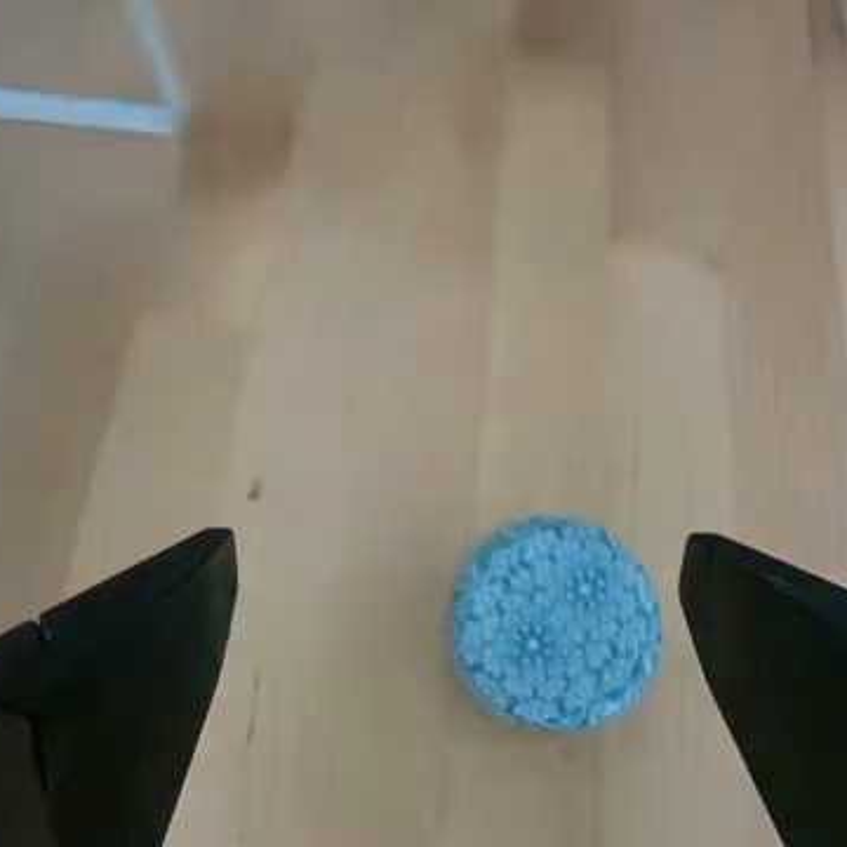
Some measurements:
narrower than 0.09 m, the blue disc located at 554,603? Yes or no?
Yes.
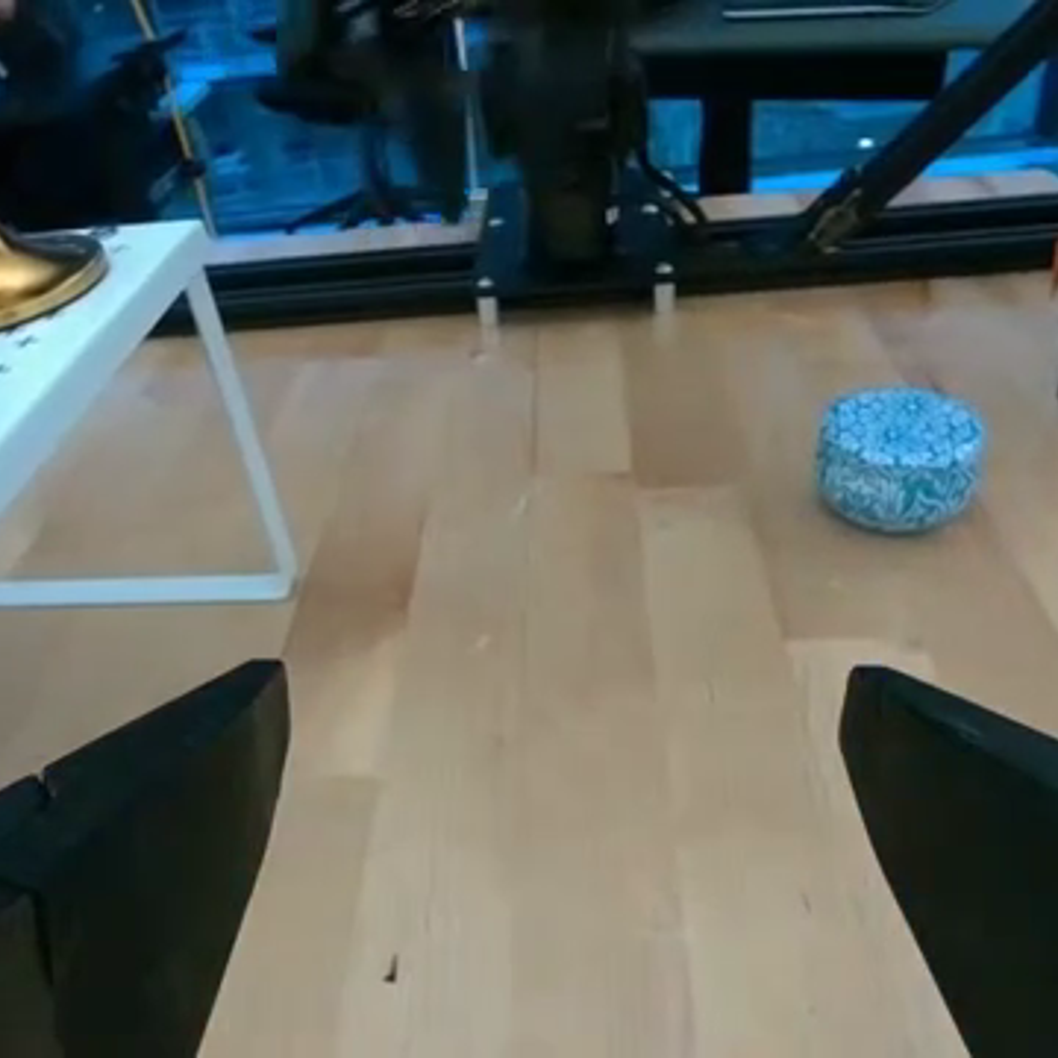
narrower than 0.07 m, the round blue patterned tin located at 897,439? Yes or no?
Yes.
